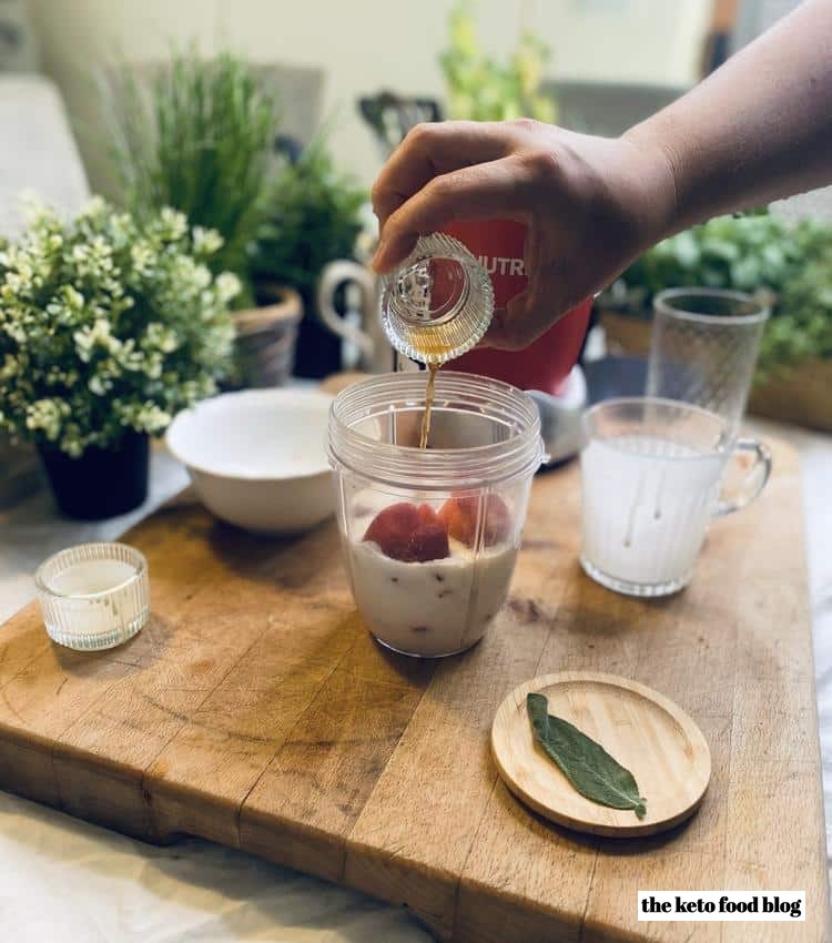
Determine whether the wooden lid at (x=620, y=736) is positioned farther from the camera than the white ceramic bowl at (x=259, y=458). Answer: No
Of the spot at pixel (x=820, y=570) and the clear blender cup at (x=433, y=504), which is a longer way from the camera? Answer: The spot at pixel (x=820, y=570)
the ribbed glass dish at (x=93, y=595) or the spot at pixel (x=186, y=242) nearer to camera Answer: The ribbed glass dish at (x=93, y=595)
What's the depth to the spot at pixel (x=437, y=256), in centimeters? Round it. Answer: 59cm
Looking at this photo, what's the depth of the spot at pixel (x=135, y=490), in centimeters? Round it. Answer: 77cm
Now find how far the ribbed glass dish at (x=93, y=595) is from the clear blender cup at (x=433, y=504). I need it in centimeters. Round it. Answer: 17cm
